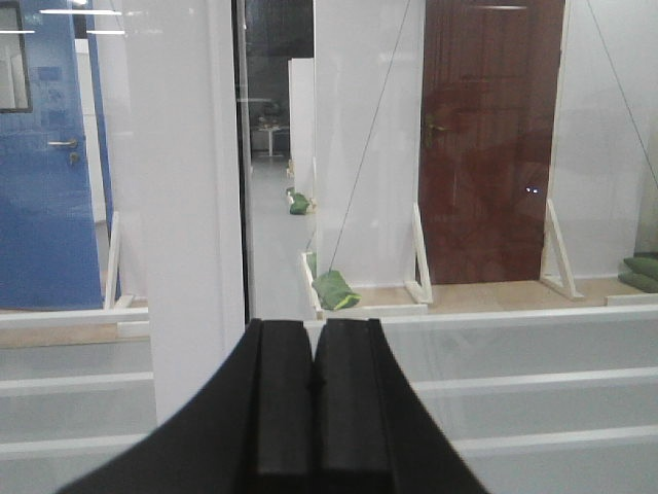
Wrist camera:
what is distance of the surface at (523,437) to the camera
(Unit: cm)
Close to 46.4 cm.
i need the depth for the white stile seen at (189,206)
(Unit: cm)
41.8 cm or so.
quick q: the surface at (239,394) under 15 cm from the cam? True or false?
True.
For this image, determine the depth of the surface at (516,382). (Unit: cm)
Somewhere near 46.5 cm.
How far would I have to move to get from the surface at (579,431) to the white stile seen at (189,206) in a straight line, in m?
Approximately 0.417 m.
